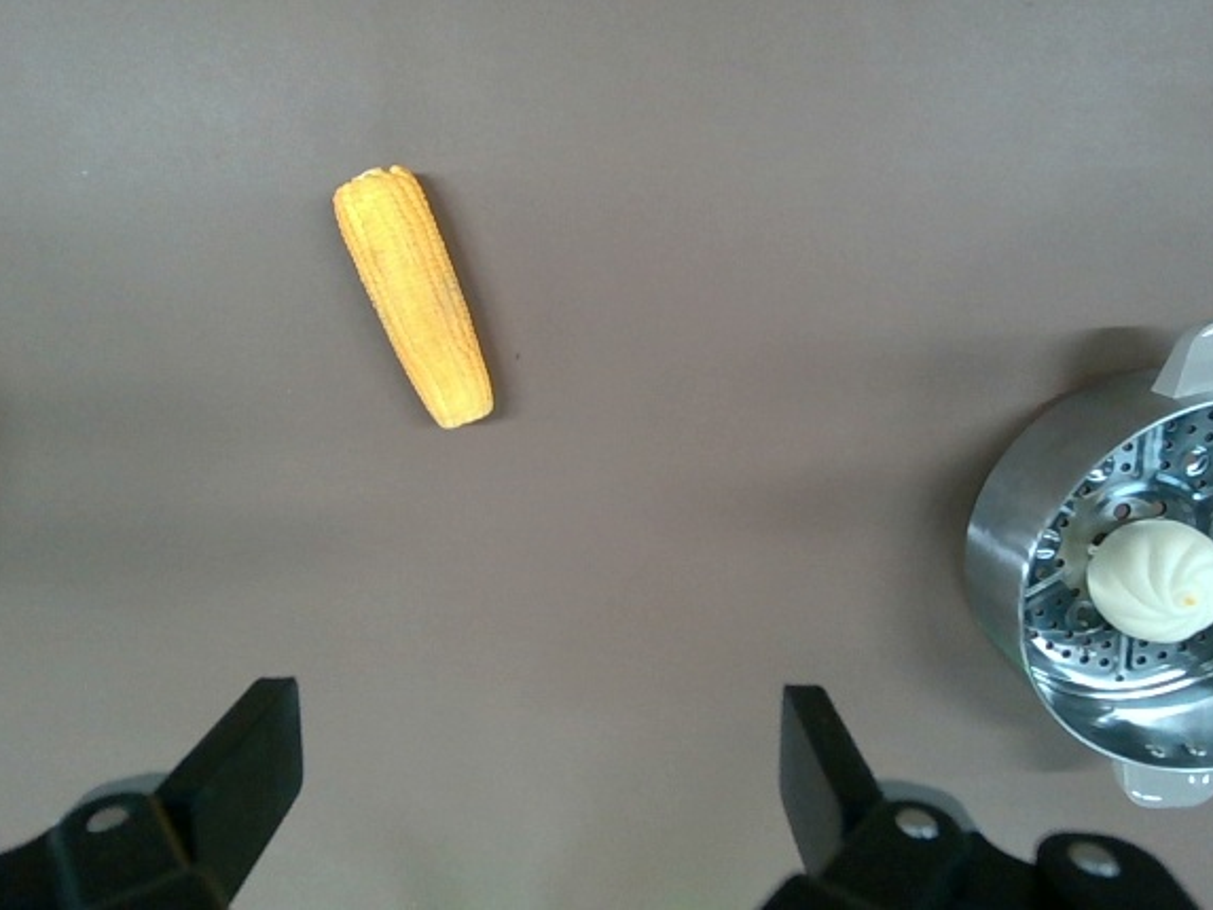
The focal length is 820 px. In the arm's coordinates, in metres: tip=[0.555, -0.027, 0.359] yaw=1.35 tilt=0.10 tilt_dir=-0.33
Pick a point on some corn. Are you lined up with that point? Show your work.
Corn: pixel (388, 223)
Where the gripper would land: (585, 376)
Gap right in the image ≈ -0.105 m
Gap up in the image ≈ 0.095 m
Image right, in the arm's axes = (cos(yaw), sin(yaw)) = (cos(1.35), sin(1.35)) = (0.219, 0.976)
Image up, in the arm's axes = (-sin(yaw), cos(yaw)) = (-0.976, 0.219)
Move = gap right × image right + gap up × image up = -0.105 × (0.219, 0.976) + 0.095 × (-0.976, 0.219) = (-0.116, -0.082) m
Target = tip + move = (0.555, -0.027) + (-0.116, -0.082) = (0.439, -0.109) m
Length of the move = √((-0.116)² + (-0.082)²) = 0.142 m
Lined up (within 0.02 m)? 0.142 ≥ 0.02, so no
